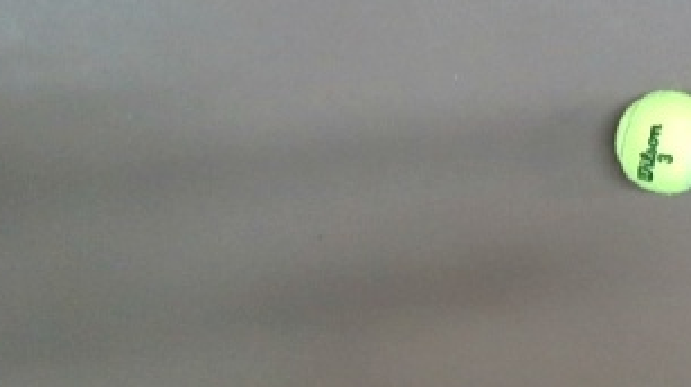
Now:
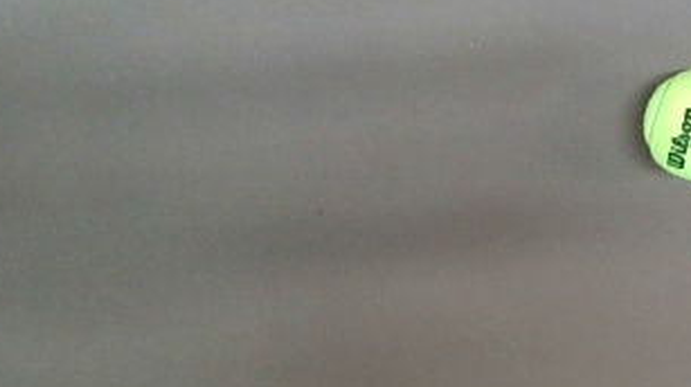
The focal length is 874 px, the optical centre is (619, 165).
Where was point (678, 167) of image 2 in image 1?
[647, 180]
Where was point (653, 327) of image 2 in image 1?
[635, 337]
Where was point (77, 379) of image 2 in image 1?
out of view
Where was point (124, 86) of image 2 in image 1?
[140, 125]
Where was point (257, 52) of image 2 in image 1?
[261, 90]
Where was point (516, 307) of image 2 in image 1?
[505, 321]
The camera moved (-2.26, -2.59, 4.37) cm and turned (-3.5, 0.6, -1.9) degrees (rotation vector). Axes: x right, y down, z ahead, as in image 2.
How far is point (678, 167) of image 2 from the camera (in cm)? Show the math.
Match in image 1: (647, 180)
Lens distortion: small
Corrected for the turn = (647, 180) rotated by (3.5, -0.6, 1.9) degrees = (638, 127)
Shift in x = 638 - 678 = -40 px
Pixels from centre = 638 - 619 = 19 px
Depth = (focal length * move right - pixels from centre * move ahead) / shift = (874 * (-2.26) - 19 * 4.37) / (-40) = (-1975.24 - 83.03) / (-40) = -2058.27 / (-40) = 51.5 cm
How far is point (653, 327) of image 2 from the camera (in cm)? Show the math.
Match in image 1: (635, 337)
Lens distortion: small
Corrected for the turn = (635, 337) rotated by (3.5, -0.6, 1.9) degrees = (621, 282)
Shift in y = 282 - 327 = -45 px
Pixels from centre = 282 - 165 = 117 px
Depth = (focal length * move down - pixels from centre * move ahead) / shift = (874 * (-2.59) - 117 * 4.37) / (-45) = (-2263.66 - 511.29) / (-45) = -2774.95 / (-45) = 61.7 cm
